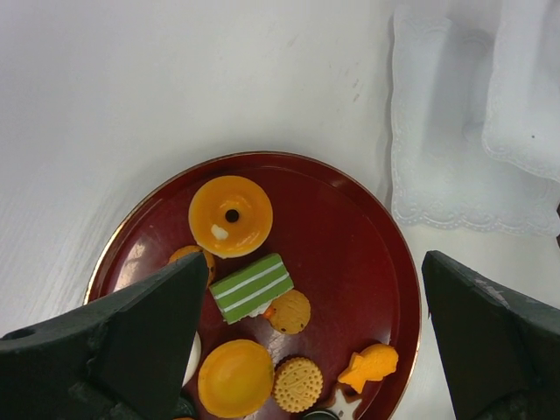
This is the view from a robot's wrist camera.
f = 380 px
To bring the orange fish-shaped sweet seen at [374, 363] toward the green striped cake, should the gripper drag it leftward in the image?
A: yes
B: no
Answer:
A
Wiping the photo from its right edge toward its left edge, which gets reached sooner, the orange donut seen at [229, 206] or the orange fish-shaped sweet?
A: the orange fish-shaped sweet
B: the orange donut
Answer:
A
